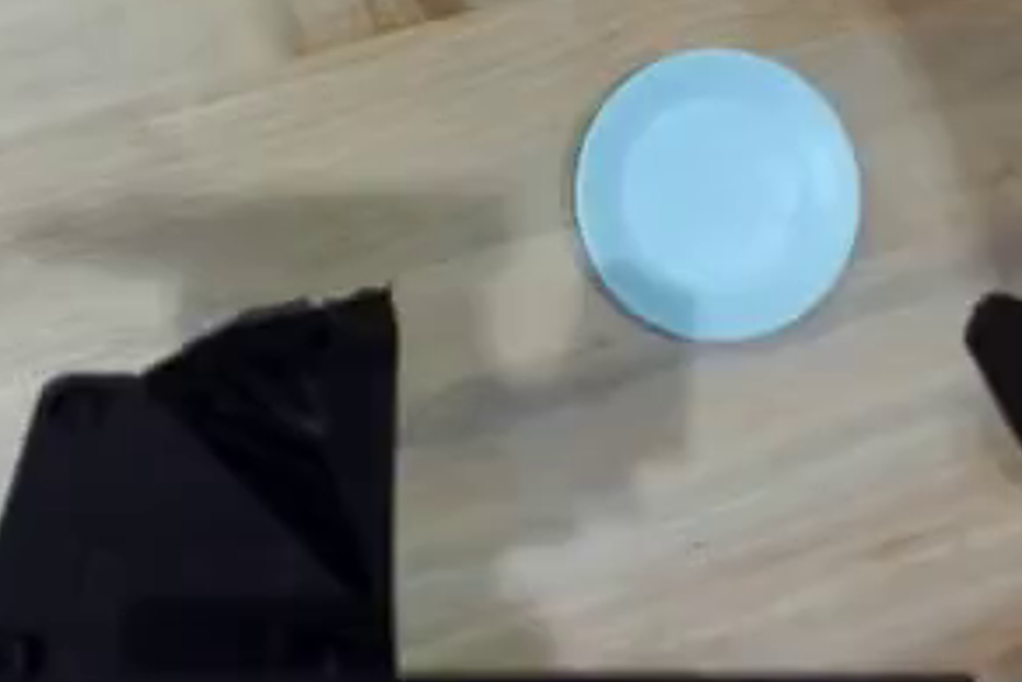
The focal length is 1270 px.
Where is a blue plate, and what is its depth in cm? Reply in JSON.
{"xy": [722, 183], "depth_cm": 50.2}
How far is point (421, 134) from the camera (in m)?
0.495
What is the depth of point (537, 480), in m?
0.494
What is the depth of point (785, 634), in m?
0.502
